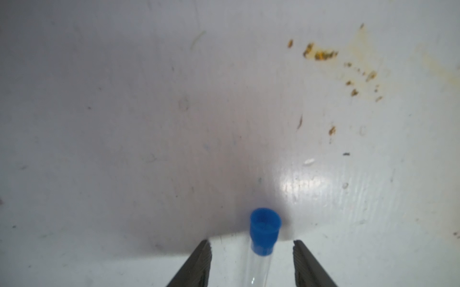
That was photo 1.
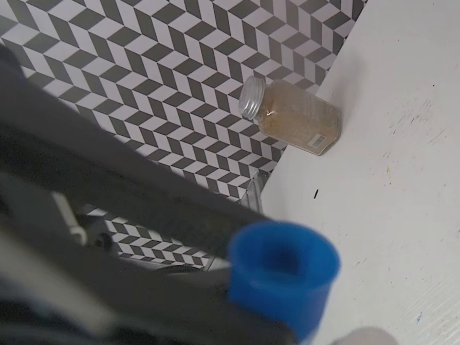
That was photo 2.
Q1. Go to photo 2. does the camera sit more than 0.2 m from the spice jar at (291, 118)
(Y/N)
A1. Y

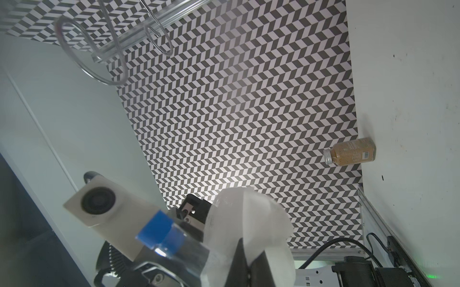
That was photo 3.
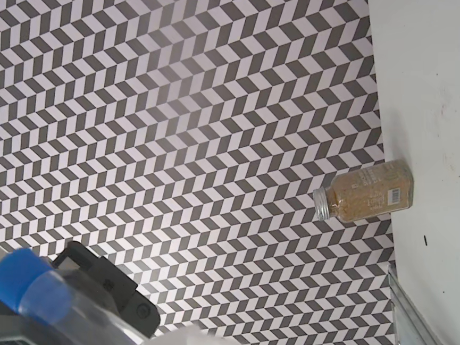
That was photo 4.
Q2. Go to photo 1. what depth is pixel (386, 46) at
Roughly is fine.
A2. 0.07 m

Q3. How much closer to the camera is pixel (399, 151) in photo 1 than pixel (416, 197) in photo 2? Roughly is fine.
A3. 0.18 m

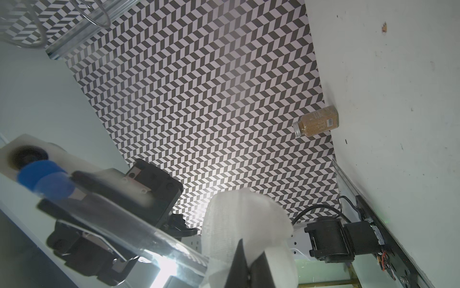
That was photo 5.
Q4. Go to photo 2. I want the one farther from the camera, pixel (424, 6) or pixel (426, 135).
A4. Pixel (424, 6)

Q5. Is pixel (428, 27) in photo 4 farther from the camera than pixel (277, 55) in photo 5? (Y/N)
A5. N

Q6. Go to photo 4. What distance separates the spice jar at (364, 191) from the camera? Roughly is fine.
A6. 0.47 m

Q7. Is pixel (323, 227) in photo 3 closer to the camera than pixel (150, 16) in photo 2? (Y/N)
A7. N

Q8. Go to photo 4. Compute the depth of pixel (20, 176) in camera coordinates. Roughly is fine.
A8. 0.67 m

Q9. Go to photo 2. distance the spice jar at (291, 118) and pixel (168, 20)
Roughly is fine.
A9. 0.22 m

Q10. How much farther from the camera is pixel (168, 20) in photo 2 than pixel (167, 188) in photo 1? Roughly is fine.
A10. 0.42 m

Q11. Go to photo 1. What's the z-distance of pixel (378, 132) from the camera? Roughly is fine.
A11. 0.08 m

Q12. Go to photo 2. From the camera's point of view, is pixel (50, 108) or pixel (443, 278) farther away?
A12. Pixel (443, 278)

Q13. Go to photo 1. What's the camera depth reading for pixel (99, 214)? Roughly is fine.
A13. 0.08 m

